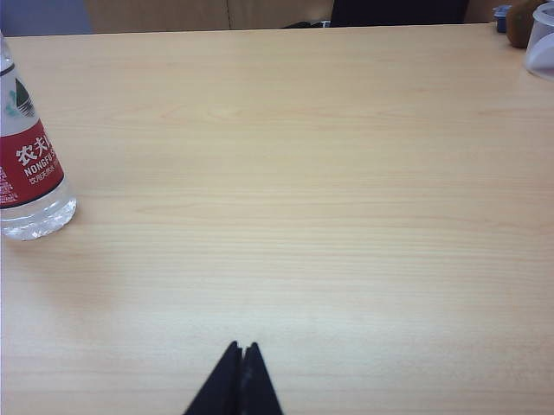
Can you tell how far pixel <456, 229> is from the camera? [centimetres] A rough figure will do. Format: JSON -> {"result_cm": 30}
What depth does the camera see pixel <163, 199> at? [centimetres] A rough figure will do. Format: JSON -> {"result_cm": 35}
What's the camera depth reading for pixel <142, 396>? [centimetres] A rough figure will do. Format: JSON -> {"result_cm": 21}
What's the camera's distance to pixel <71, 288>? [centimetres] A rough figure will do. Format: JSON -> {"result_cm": 28}
